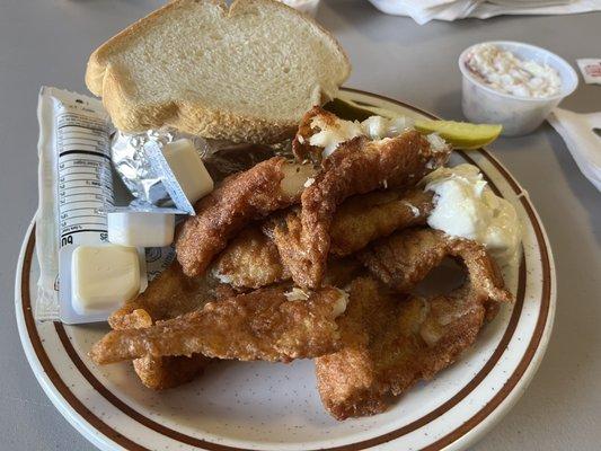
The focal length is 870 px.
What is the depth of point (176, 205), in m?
0.439
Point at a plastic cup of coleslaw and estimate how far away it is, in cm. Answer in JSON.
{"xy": [511, 103], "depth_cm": 54.0}
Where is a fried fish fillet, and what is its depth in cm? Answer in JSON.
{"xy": [238, 330], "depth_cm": 37.8}
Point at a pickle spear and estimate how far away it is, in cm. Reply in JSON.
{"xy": [461, 132], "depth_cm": 48.7}
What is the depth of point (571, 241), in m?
0.498
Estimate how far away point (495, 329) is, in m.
0.413
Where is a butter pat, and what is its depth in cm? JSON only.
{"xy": [103, 277], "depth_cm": 41.2}
